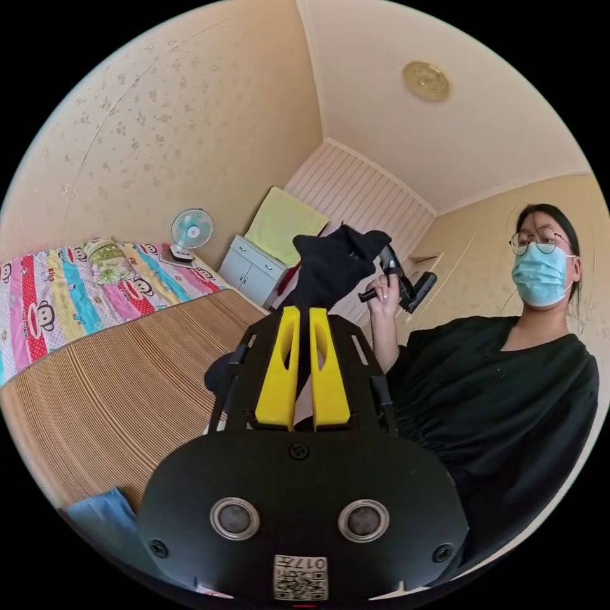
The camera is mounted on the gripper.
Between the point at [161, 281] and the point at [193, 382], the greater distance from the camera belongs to the point at [161, 281].
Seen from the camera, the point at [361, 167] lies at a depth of 2.38 m.
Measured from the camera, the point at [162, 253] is 1.22 m away.
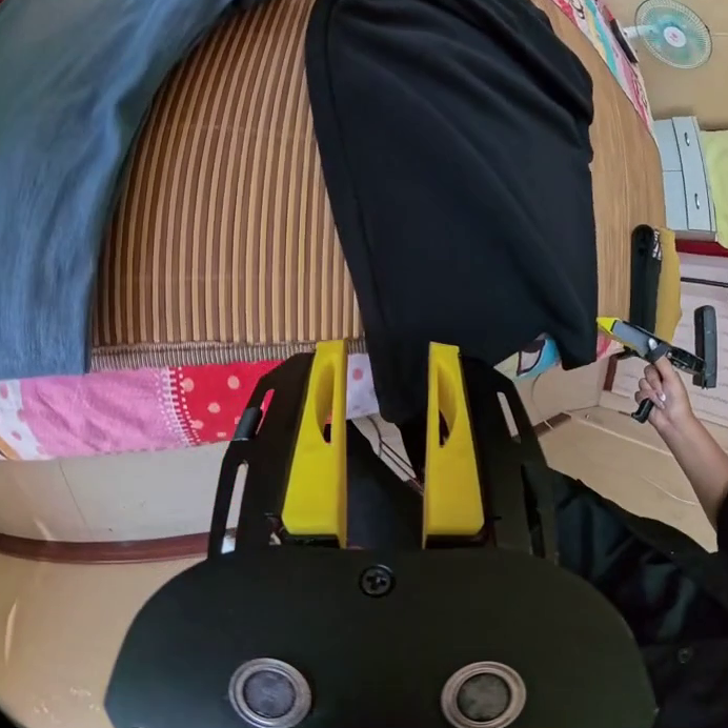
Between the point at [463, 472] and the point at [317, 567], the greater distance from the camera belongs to the point at [463, 472].
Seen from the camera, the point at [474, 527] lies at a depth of 0.06 m.
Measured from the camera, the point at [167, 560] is 0.87 m away.
